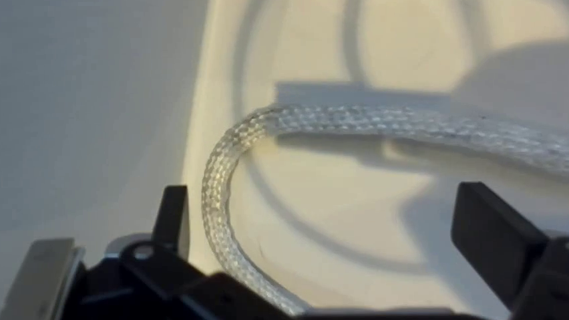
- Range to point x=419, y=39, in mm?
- 216 millimetres.
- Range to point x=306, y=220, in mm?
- 266 millimetres.
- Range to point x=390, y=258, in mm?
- 255 millimetres.
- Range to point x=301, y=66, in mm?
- 238 millimetres.
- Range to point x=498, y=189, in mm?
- 226 millimetres.
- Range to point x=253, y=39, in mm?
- 243 millimetres.
